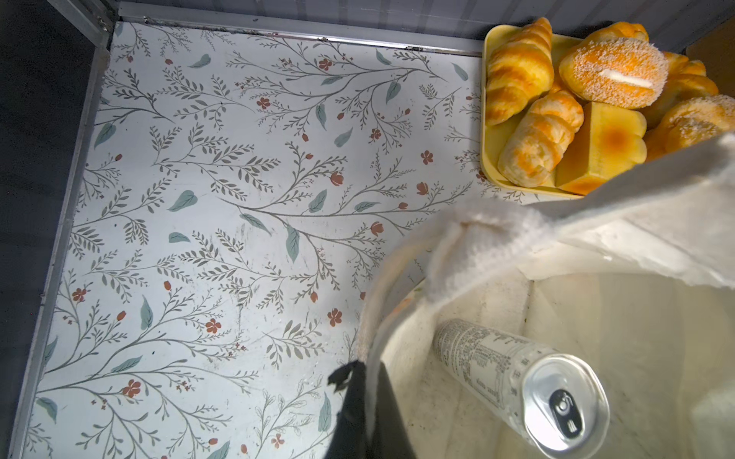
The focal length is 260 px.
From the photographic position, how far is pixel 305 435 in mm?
264

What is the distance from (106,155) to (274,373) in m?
0.297

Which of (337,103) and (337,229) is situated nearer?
(337,229)

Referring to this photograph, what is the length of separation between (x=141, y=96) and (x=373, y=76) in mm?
282

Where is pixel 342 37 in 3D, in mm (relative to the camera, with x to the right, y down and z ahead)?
(-35, -246, 352)

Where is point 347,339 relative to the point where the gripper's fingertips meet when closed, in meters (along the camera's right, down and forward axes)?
(-0.022, 0.061, 0.188)

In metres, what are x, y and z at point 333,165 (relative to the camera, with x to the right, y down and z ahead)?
(-0.042, -0.074, 0.315)

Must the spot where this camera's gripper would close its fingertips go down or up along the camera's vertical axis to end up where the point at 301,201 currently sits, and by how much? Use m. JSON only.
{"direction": "up", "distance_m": 0.083}

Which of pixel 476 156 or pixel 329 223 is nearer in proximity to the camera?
pixel 329 223

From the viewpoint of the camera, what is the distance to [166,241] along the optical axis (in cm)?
28.3

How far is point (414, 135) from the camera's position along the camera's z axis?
33.1cm

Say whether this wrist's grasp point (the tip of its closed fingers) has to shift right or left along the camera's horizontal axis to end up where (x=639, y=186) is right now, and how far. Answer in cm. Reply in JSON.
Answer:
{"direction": "right", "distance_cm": 8.3}

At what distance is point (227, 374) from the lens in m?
0.267

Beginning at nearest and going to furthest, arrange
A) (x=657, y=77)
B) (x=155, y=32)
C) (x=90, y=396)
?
(x=90, y=396) → (x=657, y=77) → (x=155, y=32)

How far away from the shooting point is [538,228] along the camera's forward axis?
7.3cm

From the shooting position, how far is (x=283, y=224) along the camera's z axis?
0.297 metres

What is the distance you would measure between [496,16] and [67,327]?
2.019 feet

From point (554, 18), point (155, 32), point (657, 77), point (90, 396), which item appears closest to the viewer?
point (90, 396)

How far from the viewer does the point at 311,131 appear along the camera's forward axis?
319mm

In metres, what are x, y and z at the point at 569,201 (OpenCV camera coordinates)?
(0.065, -0.009, 0.084)

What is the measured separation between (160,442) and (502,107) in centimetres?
50.3

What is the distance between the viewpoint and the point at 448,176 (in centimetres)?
32.6

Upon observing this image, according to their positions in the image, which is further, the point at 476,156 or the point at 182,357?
the point at 476,156

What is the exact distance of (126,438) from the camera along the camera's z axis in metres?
0.250

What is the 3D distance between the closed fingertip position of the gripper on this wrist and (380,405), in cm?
2.3

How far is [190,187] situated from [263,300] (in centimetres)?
14.8

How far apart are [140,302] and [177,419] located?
0.383 feet
